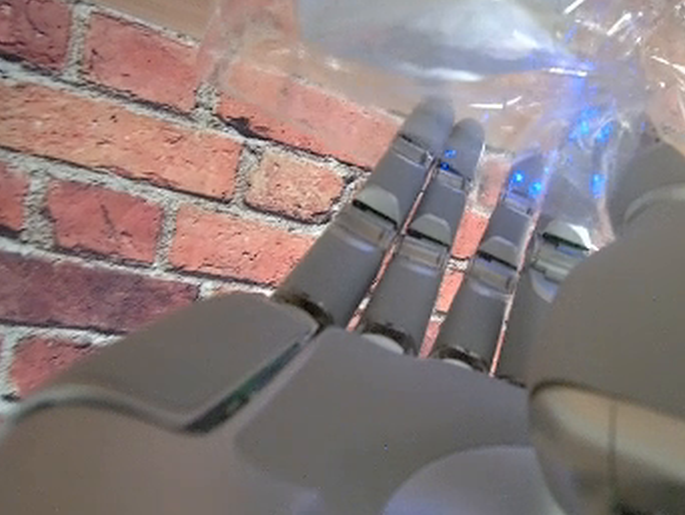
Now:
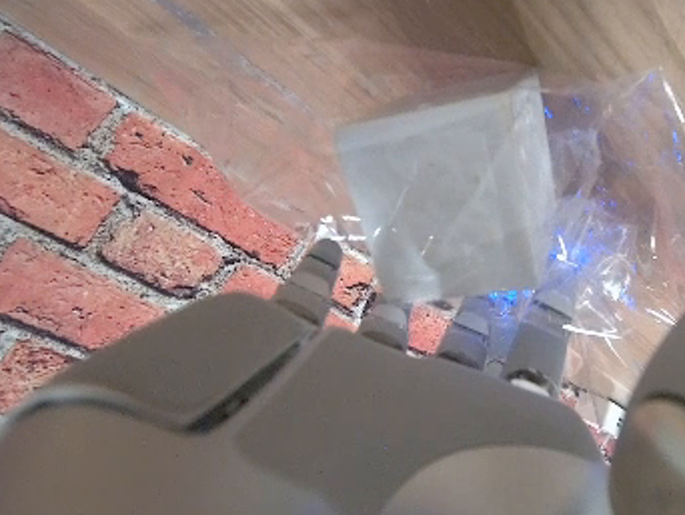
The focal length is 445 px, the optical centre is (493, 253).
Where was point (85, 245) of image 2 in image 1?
[231, 197]
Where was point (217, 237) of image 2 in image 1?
[332, 160]
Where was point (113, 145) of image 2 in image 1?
[218, 97]
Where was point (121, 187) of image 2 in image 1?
[239, 136]
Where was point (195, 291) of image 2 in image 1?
[329, 215]
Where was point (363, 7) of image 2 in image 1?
out of view
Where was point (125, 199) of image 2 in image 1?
[246, 146]
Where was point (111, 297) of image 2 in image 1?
[266, 237]
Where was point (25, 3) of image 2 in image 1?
out of view
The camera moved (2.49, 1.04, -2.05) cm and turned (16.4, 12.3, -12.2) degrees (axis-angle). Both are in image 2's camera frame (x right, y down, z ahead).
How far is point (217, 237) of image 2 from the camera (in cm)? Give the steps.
Match in image 1: (332, 160)
Lens distortion: small, but non-square pixels can throw off triangulation
Depth by eye: about 47.1 cm
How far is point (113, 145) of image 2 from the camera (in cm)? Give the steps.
Match in image 1: (218, 97)
Lens distortion: small, but non-square pixels can throw off triangulation
Depth by eye: about 41.9 cm
